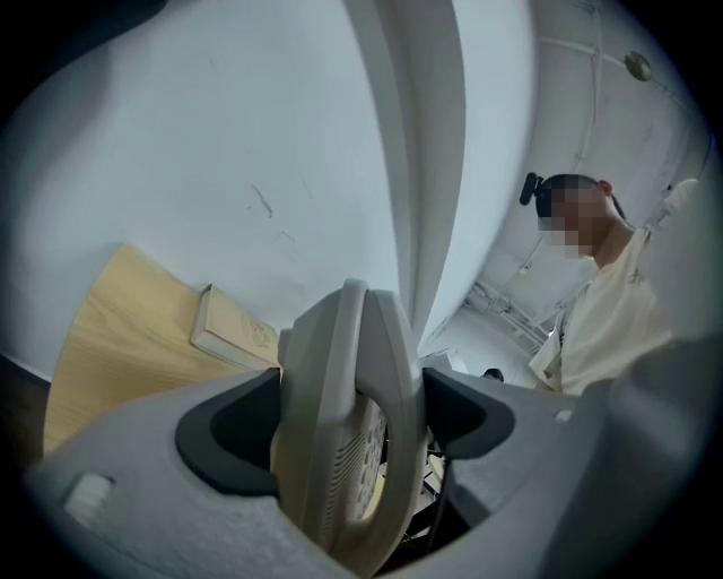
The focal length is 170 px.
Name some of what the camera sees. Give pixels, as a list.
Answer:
- phone (346, 430)

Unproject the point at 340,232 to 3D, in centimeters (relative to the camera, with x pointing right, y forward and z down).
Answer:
(-6.0, 48.9, -16.7)

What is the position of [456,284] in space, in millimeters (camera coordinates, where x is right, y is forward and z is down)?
(833, 1364, -37)

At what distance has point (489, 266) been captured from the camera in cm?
223.7

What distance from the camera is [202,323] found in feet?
0.730

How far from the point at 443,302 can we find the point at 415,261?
67.2cm

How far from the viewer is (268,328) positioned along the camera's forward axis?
1.428 ft

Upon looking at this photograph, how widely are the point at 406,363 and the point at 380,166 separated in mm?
531

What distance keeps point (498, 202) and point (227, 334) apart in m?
1.552

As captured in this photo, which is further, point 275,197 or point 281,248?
point 281,248

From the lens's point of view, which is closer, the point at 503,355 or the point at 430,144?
the point at 430,144

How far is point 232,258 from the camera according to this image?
32.7 centimetres

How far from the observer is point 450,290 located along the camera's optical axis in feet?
4.193

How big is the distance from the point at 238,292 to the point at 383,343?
0.443 m

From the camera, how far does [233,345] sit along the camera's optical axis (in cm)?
26.0

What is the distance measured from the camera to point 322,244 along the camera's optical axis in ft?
1.556

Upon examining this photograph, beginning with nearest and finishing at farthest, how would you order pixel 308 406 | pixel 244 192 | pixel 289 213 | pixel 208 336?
1. pixel 308 406
2. pixel 208 336
3. pixel 244 192
4. pixel 289 213

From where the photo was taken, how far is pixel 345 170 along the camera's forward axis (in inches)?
14.91
